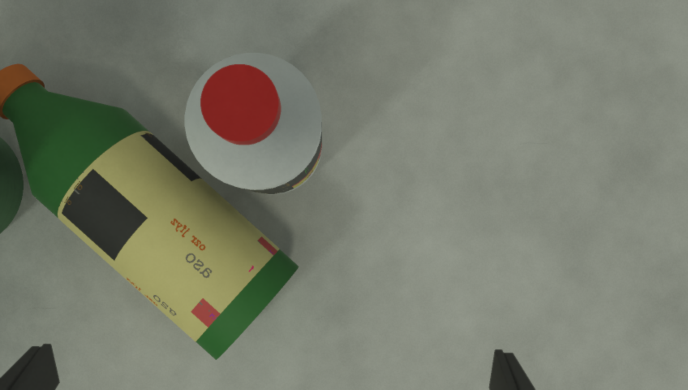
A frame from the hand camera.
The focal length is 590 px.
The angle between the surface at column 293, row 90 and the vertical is 32 degrees.
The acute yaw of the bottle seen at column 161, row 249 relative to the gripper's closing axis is 41 degrees.
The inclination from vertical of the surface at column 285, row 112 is 32 degrees.
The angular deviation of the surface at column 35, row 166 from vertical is 51 degrees.
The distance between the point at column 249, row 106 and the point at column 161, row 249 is 11.2 cm.
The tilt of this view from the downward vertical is 3 degrees.
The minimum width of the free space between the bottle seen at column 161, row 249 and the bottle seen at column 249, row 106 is 1.1 cm.
